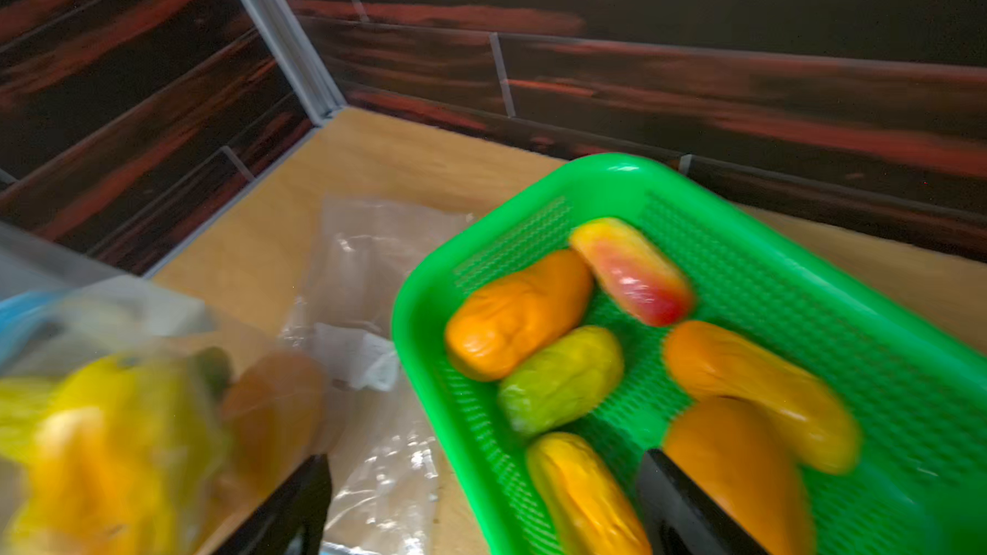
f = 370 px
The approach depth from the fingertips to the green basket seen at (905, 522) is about 7.3 cm.
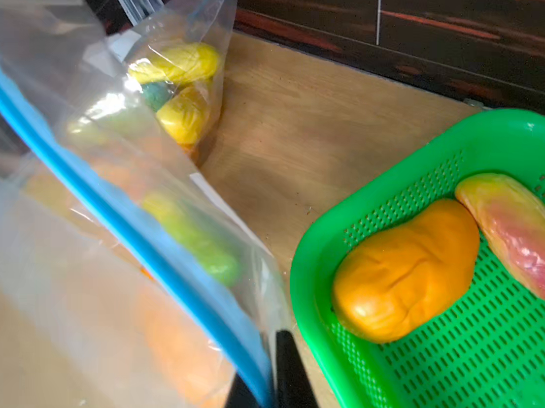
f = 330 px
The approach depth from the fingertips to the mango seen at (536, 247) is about 15.1 cm.
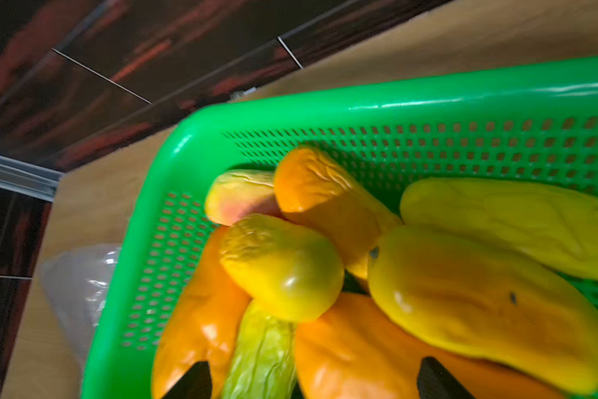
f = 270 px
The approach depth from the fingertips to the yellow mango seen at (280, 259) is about 5.9 cm.
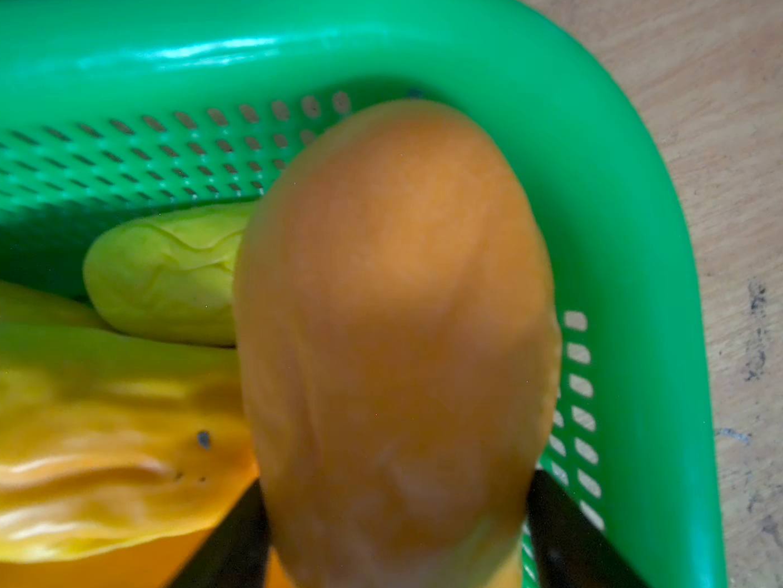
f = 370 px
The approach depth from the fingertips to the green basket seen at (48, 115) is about 2.7 cm.
